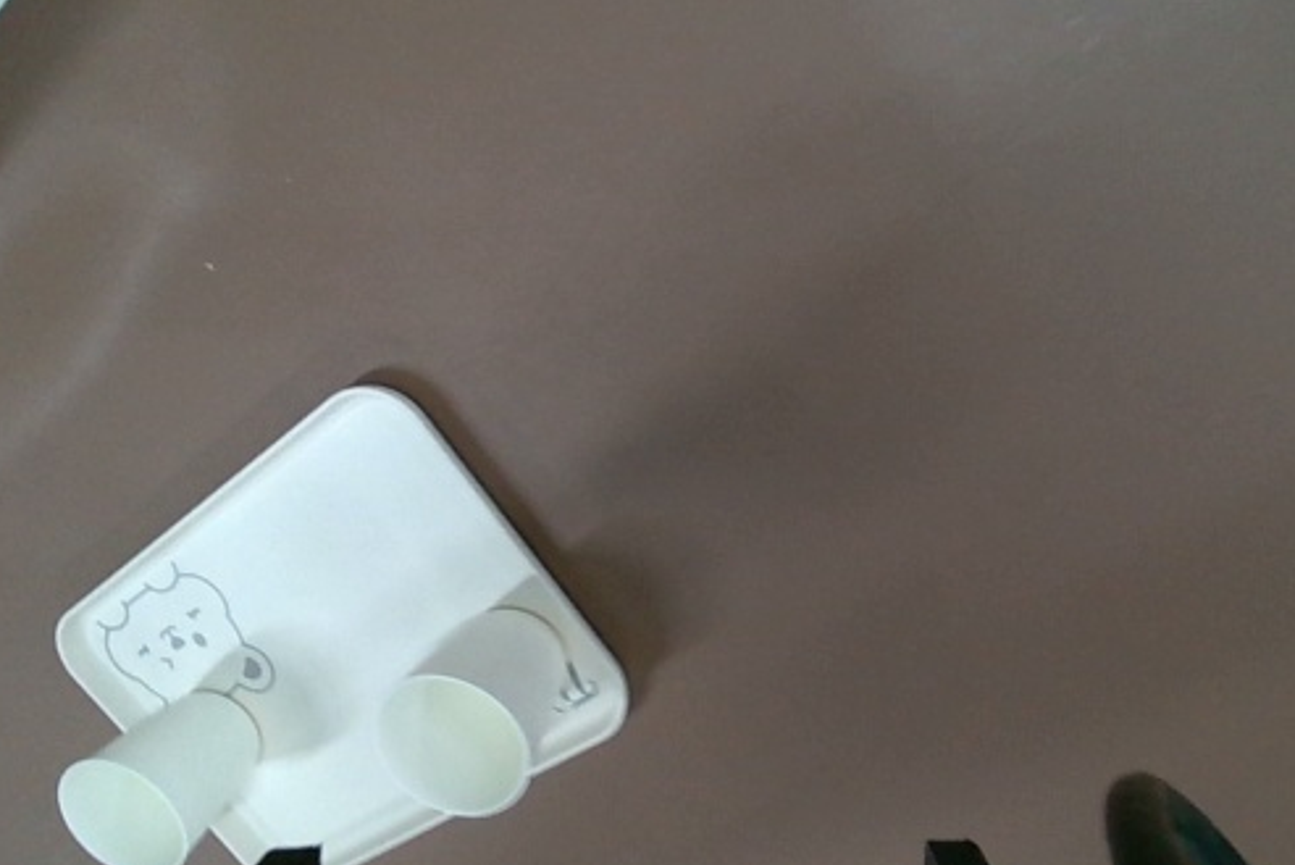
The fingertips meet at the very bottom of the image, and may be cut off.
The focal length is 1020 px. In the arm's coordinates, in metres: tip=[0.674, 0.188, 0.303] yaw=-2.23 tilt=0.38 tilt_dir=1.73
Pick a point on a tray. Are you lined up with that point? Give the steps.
Tray: pixel (358, 553)
Where the gripper would land: (844, 365)
Error right in the picture ≈ -0.246 m
Error up in the picture ≈ -0.113 m
Picture right, in the arm's axes = (cos(yaw), sin(yaw)) = (cos(-2.23), sin(-2.23)) = (-0.612, -0.790)
Picture up, in the arm's axes = (-sin(yaw), cos(yaw)) = (0.790, -0.612)
Move = error right × picture right + error up × picture up = -0.246 × (-0.612, -0.790) + (-0.113) × (0.790, -0.612) = (0.061, 0.263) m
Target = tip + move = (0.674, 0.188) + (0.061, 0.263) = (0.735, 0.451) m
Distance to move = √(0.061² + 0.263²) = 0.270 m
Lined up (within 0.02 m)? 0.270 ≥ 0.02, so no
